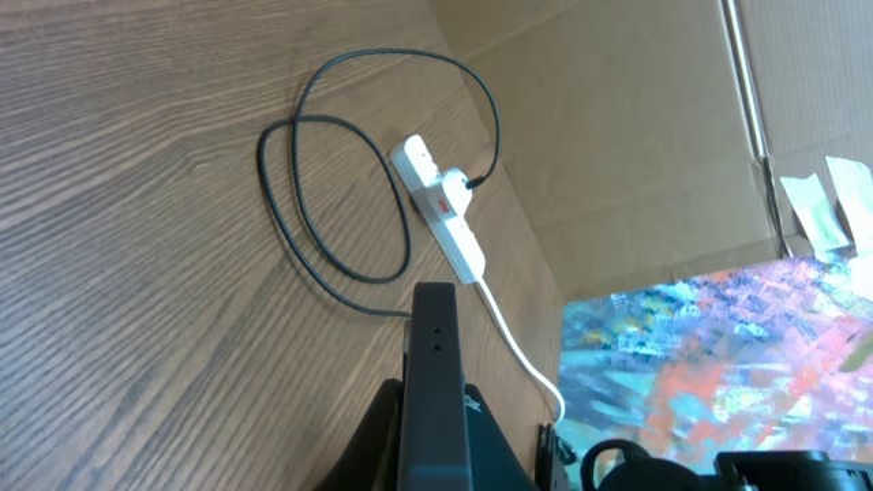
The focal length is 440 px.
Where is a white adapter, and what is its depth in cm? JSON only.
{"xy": [441, 192], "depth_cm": 52.1}
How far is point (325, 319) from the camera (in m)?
0.367
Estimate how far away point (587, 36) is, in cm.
75.6
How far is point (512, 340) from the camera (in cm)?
67.8
